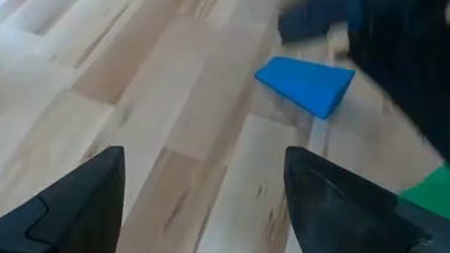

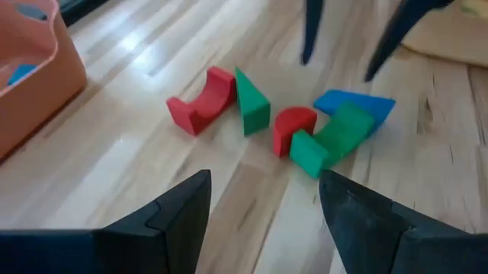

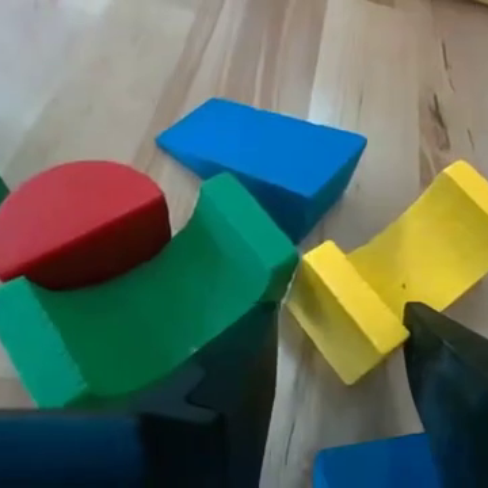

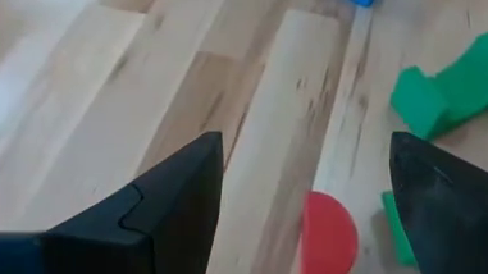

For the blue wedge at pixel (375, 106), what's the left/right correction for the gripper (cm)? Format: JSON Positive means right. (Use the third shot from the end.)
{"right_cm": 10}
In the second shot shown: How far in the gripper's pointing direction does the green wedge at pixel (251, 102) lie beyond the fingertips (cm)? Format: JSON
{"answer_cm": 11}
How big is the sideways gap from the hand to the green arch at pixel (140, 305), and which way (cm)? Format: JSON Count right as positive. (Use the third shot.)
{"right_cm": -5}
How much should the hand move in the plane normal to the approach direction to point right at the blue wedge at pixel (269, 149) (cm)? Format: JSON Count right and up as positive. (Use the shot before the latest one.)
{"right_cm": -2, "up_cm": 4}
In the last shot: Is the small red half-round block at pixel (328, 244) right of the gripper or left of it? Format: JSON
{"answer": "right"}
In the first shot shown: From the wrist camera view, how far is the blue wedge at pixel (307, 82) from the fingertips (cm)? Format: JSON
{"answer_cm": 18}
